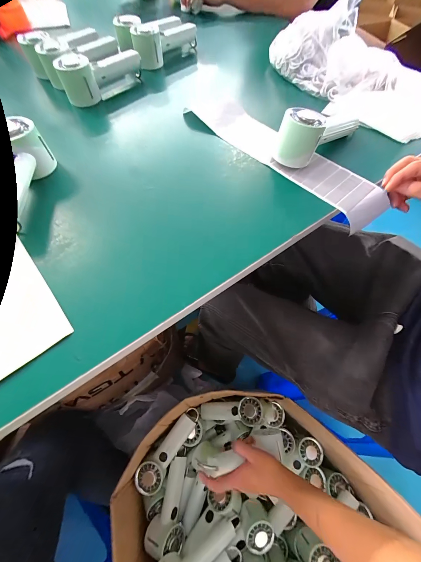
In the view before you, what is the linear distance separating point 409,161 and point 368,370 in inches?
12.45

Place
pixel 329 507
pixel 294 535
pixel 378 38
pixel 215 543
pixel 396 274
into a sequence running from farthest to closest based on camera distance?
pixel 378 38 > pixel 294 535 > pixel 215 543 > pixel 396 274 > pixel 329 507

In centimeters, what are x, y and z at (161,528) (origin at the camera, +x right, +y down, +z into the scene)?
(-10.6, 53.0, 48.5)

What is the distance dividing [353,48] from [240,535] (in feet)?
3.432

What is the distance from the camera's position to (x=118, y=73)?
458mm

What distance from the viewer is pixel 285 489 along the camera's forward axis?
0.366 meters

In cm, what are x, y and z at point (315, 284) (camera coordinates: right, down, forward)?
(22.1, 0.7, 47.3)

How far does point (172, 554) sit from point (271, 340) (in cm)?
48.1

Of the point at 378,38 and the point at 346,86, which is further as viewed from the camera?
the point at 378,38

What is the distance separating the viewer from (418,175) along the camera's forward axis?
1.078 ft

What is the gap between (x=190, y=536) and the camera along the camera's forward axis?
487 millimetres

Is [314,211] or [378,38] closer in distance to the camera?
[314,211]

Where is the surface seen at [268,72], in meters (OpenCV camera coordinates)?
(0.135, -0.483, 0.524)

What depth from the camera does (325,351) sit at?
38.2 centimetres

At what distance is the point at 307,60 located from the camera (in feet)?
1.546

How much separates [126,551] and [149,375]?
0.317 m

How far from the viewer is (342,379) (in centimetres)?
34.6

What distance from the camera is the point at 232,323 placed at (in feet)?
1.527

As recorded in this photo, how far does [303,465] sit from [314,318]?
410 millimetres

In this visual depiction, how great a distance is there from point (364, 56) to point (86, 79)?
55.3 cm

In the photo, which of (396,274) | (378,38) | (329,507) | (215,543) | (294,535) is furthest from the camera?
(378,38)

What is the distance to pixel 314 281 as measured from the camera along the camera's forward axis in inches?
18.60
